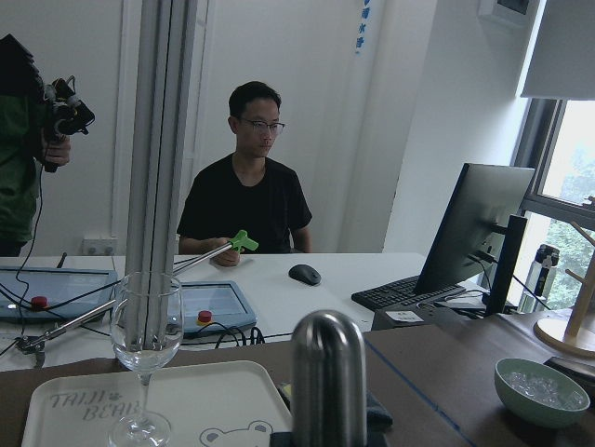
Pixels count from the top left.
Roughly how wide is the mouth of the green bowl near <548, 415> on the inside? approx. 4.9 in
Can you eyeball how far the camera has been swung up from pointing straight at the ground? approx. 76°
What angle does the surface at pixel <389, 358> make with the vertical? approx. 90°
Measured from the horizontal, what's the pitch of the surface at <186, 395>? approx. 1°
